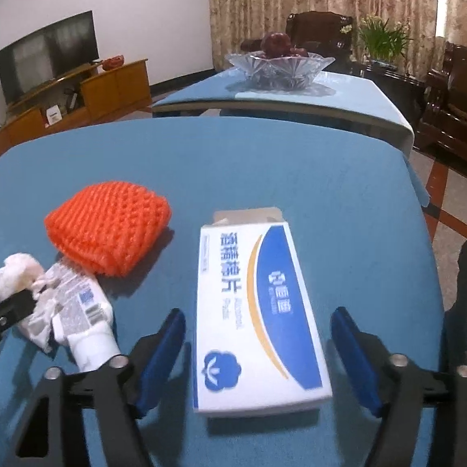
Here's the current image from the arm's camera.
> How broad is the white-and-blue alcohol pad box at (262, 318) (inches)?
About 2.1 in across.
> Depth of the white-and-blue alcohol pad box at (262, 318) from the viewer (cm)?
I'd say 10.6 cm.
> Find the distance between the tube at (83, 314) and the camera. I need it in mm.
The camera is 127 mm from the tube at (83, 314).
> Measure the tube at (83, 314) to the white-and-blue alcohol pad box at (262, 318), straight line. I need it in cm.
They're about 11.6 cm apart.
